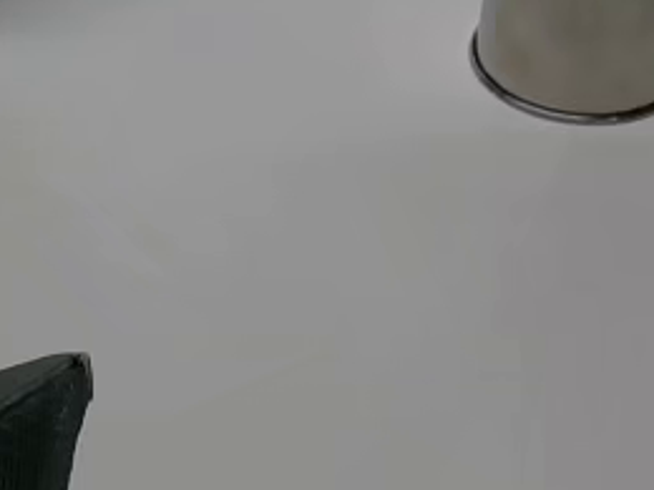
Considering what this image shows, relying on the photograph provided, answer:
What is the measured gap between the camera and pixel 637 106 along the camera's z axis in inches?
9.97

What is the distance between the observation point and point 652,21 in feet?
0.808

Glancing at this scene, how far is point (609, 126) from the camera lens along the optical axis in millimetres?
249

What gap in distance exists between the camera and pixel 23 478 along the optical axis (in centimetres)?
8.2

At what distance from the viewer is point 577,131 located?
0.249m
